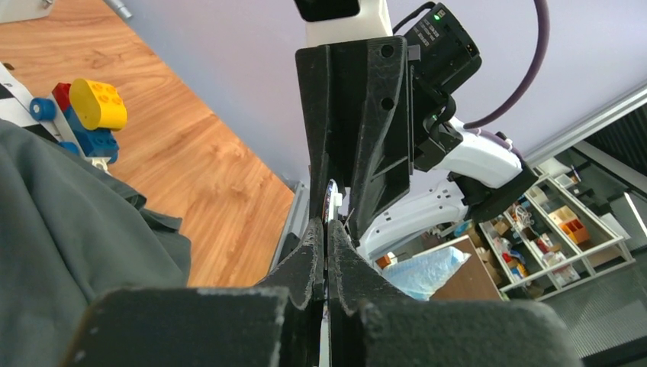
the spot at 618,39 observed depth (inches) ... 26.0
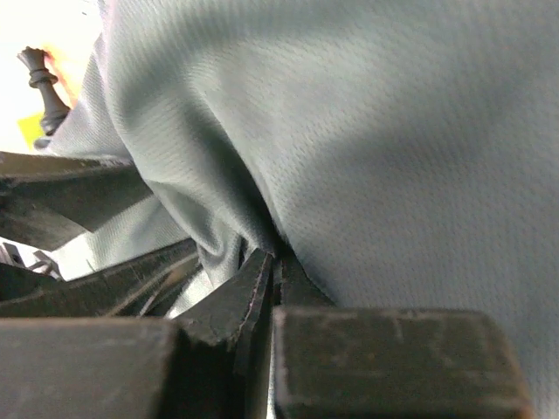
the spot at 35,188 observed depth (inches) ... 5.7
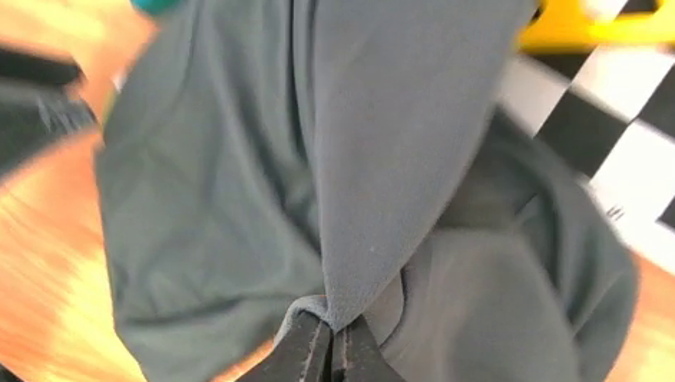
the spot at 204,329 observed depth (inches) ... 13.7
